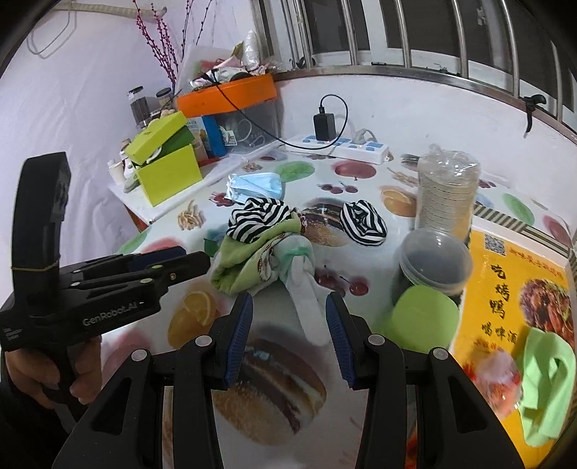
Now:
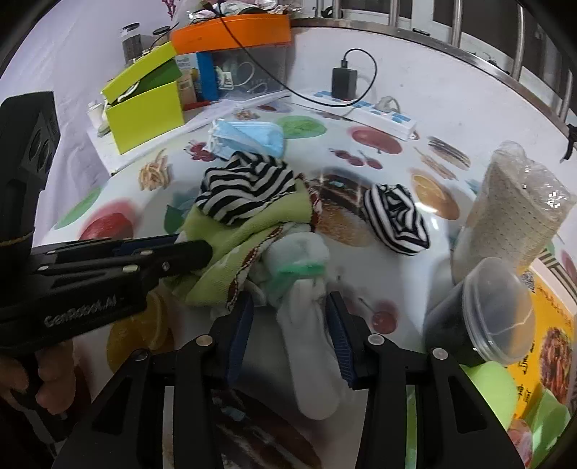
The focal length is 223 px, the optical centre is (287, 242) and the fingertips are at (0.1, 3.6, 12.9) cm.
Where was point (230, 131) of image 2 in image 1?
[242, 183]
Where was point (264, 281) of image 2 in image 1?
[276, 266]
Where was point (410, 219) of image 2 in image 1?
[369, 220]
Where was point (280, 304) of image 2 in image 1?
[286, 278]
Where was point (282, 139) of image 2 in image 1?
[280, 183]
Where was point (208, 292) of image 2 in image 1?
[245, 282]
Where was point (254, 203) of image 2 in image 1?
[265, 227]
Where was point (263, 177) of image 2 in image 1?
[269, 212]
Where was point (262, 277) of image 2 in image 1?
[275, 264]
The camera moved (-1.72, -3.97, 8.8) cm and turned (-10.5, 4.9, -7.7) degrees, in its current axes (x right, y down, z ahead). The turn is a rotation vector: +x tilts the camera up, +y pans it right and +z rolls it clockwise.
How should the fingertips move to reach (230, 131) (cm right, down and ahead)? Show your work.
Match in image 1: (242, 183)
Lens distortion: too large to triangulate
Depth by eye ~ 21.4 cm
Right of the camera ~ -6.1 cm
Down from the camera ~ -12.0 cm
Offset = (right, down, depth) - fingertips = (-6.1, -12.0, 21.4) - (0.1, 3.6, 12.9) = (-6.2, -15.6, 8.5) cm
Would the fingertips close on that exact spot? no
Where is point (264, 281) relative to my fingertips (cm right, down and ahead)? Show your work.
Match in image 1: (276, 266)
Lens distortion: small
Without the rotation = (276, 266) rotated by (10.5, -4.9, 7.7) degrees = (256, 222)
Parallax in y = 222 - 281 = -59 px
Pixels from centre = 222 - 242 = -20 px
Depth = (focal length * move down - pixels from centre * move ahead) / parallax = (223 * (-3.97) - (-20) * 8.8) / (-59) = (-885.31 - (-176)) / (-59) = -709.31 / (-59) = 12.0 cm
Right of the camera = (x - centre x) * depth / focal length = (264 - 287) * 12.0 / 223 = -1.2 cm
Down from the camera = (y - centre y) * depth / focal length = (281 - 242) * 12.0 / 223 = 2.1 cm
Offset = (right, down, depth) - fingertips = (-1.2, 2.1, 12.0) - (0.1, 3.6, 12.9) = (-1.3, -1.5, -0.9) cm
Would the fingertips close on that exact spot? maybe
